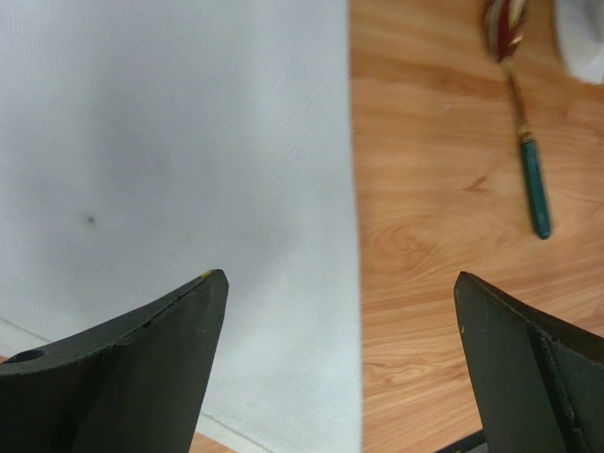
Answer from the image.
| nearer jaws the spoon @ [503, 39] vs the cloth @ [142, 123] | The cloth |
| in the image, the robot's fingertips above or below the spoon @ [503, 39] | Below |
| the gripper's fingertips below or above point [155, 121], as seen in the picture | Below |
